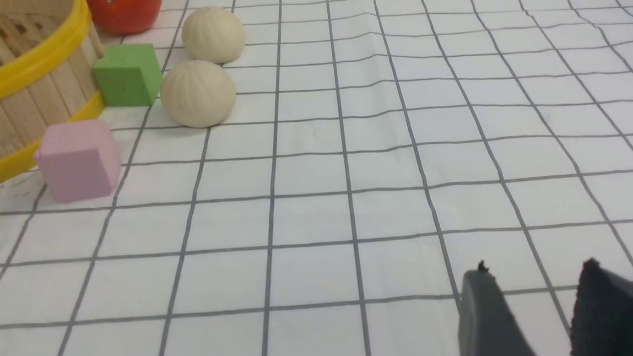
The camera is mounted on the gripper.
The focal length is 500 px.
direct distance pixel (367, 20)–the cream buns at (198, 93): 20.9 centimetres.
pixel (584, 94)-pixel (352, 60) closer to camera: Pixel (584, 94).
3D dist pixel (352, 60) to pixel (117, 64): 18.5 centimetres.
